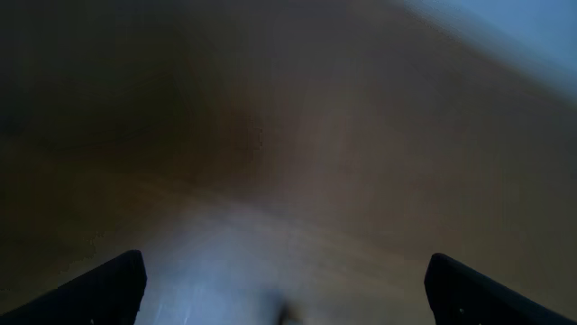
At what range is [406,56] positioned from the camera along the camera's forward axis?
0.416 m

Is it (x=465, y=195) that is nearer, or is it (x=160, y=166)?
(x=160, y=166)

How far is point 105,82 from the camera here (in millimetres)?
290

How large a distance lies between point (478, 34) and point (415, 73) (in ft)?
0.535

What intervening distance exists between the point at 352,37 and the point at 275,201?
246 mm

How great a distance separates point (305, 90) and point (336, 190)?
12.5cm

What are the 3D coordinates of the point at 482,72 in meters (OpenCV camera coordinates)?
(0.319, -0.144, 0.460)

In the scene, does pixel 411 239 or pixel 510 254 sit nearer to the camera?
pixel 411 239

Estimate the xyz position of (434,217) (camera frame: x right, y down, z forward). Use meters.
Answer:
(0.199, 0.070, 0.381)

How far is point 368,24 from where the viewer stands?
0.404m

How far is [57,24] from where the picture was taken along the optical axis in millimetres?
285

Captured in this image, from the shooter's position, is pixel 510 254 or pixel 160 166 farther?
pixel 510 254

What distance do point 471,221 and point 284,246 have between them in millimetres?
273

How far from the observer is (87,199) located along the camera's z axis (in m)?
0.266

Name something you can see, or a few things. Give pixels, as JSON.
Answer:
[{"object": "pale bluish band", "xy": [532, 26]}]

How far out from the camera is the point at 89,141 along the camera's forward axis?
0.276 m

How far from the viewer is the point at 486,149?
17.03 inches

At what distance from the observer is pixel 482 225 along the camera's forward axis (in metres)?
0.404
